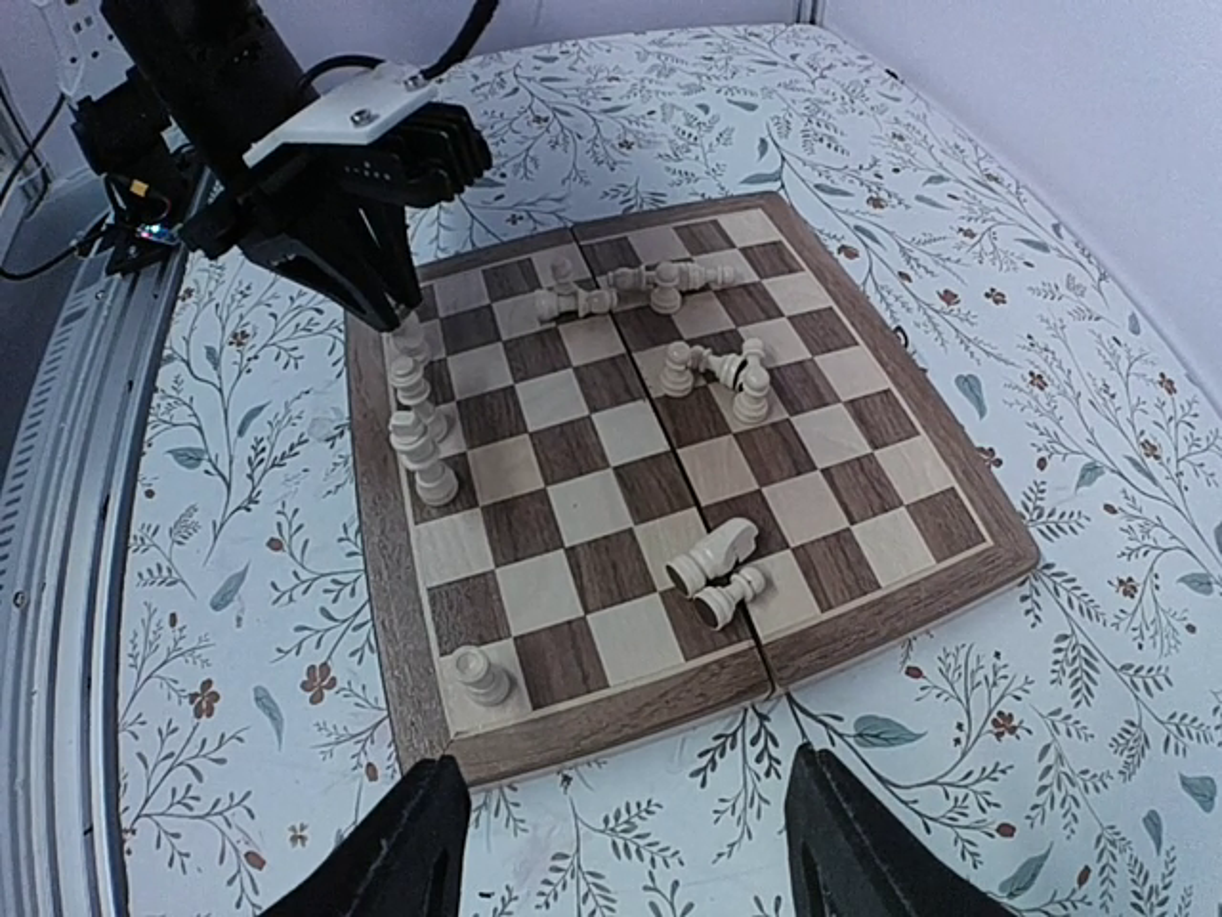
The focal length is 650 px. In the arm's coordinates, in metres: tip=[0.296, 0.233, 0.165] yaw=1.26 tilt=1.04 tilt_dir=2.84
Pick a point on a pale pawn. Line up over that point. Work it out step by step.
Pale pawn: at (417, 453)
Where the gripper would land: (625, 820)
Error right in the picture ≈ -0.089 m
Error up in the picture ≈ 0.148 m
Picture right, in the arm's axes = (cos(yaw), sin(yaw)) = (cos(1.26), sin(1.26)) = (0.306, 0.952)
Picture up, in the arm's axes = (-sin(yaw), cos(yaw)) = (-0.952, 0.306)
Move = error right × picture right + error up × picture up = -0.089 × (0.306, 0.952) + 0.148 × (-0.952, 0.306) = (-0.168, -0.039) m
New position = tip + move = (0.296, 0.233) + (-0.168, -0.039) = (0.128, 0.194) m
Length of the move = √((-0.168)² + (-0.039)²) = 0.172 m
Lined up before moving (within 0.02 m)? 0.172 ≥ 0.02, so no
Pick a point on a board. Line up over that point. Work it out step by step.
Board: at (596, 476)
Where the gripper would land: (625, 820)
Error right in the picture ≈ -0.010 m
Error up in the picture ≈ 0.141 m
Picture right, in the arm's axes = (cos(yaw), sin(yaw)) = (cos(1.26), sin(1.26)) = (0.306, 0.952)
Picture up, in the arm's axes = (-sin(yaw), cos(yaw)) = (-0.952, 0.306)
Move = error right × picture right + error up × picture up = -0.010 × (0.306, 0.952) + 0.141 × (-0.952, 0.306) = (-0.137, 0.034) m
New position = tip + move = (0.296, 0.233) + (-0.137, 0.034) = (0.159, 0.267) m
Length of the move = √((-0.137)² + 0.034²) = 0.141 m
Lined up before moving (within 0.02 m)? 0.141 ≥ 0.02, so no
